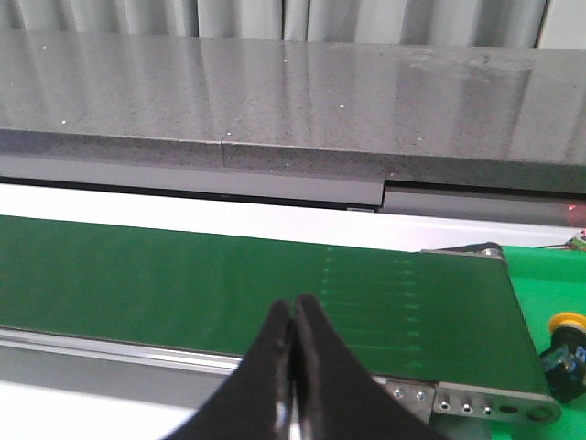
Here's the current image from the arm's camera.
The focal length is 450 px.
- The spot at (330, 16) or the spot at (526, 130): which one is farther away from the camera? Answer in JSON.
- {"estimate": "spot at (330, 16)"}
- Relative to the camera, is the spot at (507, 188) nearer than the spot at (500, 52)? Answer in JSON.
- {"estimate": true}
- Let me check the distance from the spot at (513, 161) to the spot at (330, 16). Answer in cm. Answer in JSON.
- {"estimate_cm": 69.4}
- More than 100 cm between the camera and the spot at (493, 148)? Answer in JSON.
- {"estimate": false}
